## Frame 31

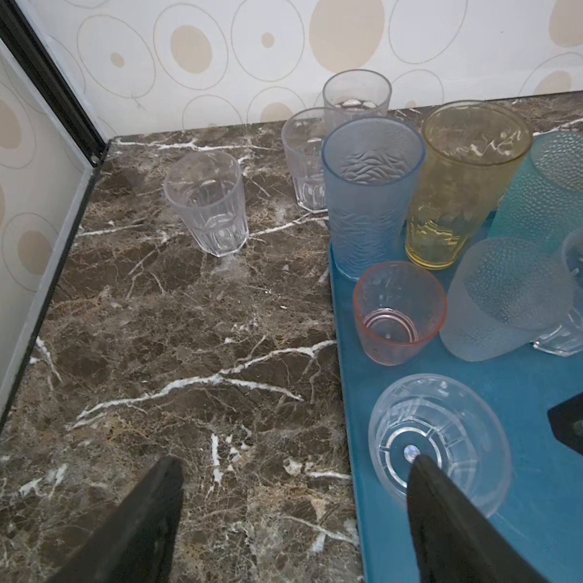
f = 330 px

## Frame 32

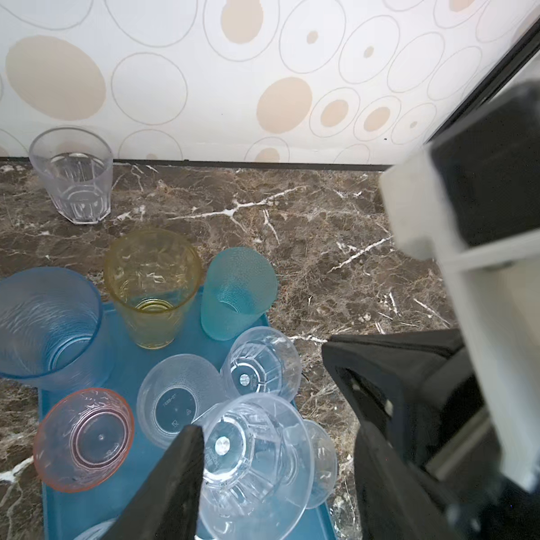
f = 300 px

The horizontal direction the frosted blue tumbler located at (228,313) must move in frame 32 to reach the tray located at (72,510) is left.
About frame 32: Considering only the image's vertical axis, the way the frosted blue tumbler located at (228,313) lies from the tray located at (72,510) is up.
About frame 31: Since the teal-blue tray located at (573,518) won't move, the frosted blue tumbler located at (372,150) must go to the right in the image to meet it.
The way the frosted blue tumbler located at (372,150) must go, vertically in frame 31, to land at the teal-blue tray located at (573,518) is down.
